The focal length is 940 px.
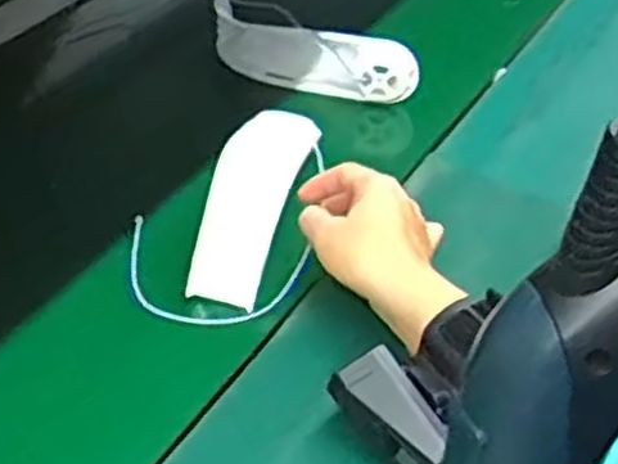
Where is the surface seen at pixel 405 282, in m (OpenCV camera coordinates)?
(0.051, 0.026, 0.498)

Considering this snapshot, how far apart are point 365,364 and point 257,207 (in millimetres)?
276

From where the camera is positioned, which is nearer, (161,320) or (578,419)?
(578,419)

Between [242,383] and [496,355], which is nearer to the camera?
[496,355]

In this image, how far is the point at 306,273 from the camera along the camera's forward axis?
0.543 meters

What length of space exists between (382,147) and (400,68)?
0.069 metres

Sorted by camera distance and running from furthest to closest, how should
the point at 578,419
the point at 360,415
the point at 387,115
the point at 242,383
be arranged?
the point at 387,115
the point at 242,383
the point at 360,415
the point at 578,419

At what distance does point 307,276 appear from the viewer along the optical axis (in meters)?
0.542

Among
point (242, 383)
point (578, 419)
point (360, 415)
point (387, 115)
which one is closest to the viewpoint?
point (578, 419)

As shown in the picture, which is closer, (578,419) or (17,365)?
(578,419)

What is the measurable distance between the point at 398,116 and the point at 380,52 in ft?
0.173

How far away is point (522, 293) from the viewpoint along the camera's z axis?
216 millimetres

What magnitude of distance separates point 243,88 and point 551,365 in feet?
2.020

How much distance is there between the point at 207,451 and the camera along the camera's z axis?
0.496 m

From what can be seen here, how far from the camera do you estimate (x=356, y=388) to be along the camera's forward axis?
1.536 ft

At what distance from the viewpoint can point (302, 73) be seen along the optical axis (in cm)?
75.1

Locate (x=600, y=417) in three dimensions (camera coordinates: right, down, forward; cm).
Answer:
(6.7, 4.3, 21.9)

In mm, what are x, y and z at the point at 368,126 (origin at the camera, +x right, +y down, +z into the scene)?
(47, -84, 755)

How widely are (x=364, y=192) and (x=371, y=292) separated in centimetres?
6.2

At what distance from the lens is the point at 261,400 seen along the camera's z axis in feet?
1.694

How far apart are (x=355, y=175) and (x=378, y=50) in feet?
0.639

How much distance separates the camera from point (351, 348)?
51.9cm

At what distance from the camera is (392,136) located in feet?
2.463
